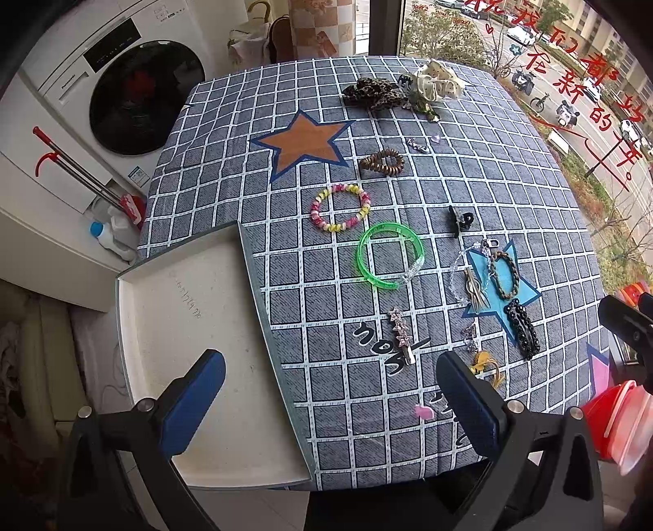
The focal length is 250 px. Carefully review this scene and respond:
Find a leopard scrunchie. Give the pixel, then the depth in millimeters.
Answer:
[373, 95], 319 millimeters

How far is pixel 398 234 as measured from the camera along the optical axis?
288mm

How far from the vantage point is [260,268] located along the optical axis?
28.8cm

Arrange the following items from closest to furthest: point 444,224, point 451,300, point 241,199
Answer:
point 451,300 → point 444,224 → point 241,199

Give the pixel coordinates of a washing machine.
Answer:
(134,81)

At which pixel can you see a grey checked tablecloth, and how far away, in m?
[448,184], 0.304 m

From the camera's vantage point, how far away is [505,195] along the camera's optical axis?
0.297 metres

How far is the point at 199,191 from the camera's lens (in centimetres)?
33.0

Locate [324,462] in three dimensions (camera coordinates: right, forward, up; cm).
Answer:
(-0.5, 22.5, -20.2)

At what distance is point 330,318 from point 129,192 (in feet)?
3.967

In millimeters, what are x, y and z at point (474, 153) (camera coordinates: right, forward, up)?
(230, 316, 199)

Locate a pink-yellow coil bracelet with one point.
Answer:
(339, 207)

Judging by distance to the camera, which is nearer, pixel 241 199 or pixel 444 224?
pixel 444 224

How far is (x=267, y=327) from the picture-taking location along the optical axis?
0.827 ft

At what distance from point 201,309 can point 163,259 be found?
89 mm

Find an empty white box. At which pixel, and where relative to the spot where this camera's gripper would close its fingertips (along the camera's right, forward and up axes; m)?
[196, 327], offset (-0.159, 0.139, -0.023)

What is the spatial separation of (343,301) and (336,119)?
0.292 m

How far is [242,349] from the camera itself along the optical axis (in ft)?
0.854

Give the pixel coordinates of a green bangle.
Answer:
[390,255]

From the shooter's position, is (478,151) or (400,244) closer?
(400,244)

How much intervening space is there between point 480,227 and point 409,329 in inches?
6.66

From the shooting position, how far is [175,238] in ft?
1.027

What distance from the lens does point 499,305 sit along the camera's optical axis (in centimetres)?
25.7
